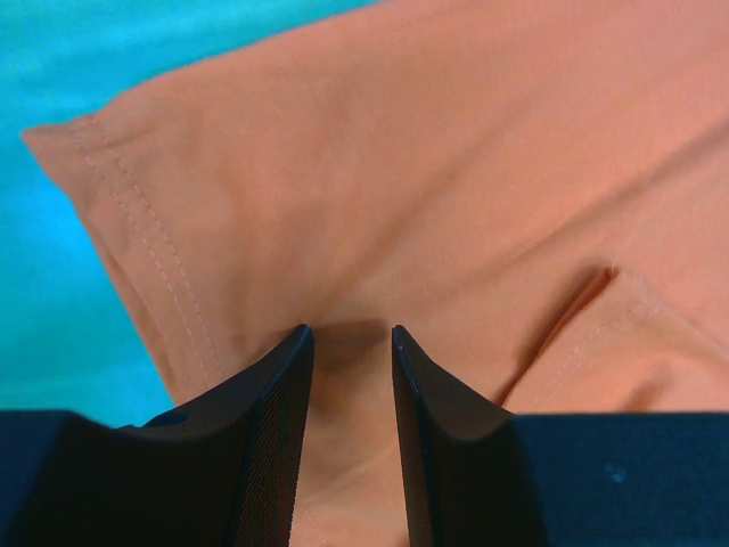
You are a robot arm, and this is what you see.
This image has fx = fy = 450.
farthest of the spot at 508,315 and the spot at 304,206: the spot at 508,315
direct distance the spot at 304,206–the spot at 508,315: 9 cm
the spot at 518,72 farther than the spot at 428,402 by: 5 cm
